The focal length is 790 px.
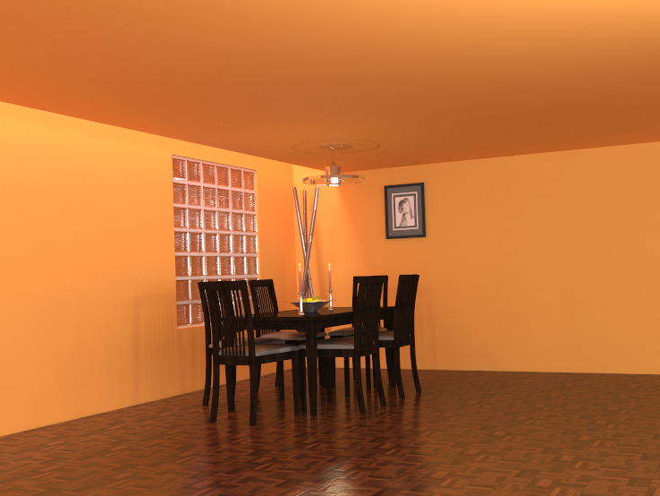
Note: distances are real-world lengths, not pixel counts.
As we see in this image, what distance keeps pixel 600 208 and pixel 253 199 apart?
2795 mm

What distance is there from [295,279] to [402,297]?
2.11 m

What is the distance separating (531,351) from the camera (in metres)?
6.16

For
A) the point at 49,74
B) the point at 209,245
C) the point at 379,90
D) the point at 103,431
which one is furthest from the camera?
the point at 209,245

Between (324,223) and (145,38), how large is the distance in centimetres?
414

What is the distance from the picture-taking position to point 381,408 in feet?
15.6

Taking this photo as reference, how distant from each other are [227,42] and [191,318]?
3.15m

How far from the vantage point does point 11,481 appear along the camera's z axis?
3.36 m

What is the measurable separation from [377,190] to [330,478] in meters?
3.96

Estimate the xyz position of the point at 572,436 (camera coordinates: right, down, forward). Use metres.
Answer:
(1.16, 0.90, 3.72)

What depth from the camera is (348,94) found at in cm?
400

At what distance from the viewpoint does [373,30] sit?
2973 millimetres

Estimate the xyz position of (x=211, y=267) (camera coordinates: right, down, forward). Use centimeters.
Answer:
(-90, 15, 612)

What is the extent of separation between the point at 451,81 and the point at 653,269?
284 cm

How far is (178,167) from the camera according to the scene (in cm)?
584

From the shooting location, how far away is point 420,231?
260 inches

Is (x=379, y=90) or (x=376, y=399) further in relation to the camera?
(x=376, y=399)

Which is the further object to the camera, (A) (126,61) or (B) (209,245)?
(B) (209,245)

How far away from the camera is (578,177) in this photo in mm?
6014

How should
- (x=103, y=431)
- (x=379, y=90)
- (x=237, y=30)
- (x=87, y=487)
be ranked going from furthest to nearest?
(x=103, y=431), (x=379, y=90), (x=87, y=487), (x=237, y=30)

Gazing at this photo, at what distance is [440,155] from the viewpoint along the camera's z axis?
6133 millimetres

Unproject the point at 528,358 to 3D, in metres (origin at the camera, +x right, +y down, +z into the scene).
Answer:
(1.56, 0.87, 6.18)

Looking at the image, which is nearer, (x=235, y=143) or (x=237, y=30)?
(x=237, y=30)
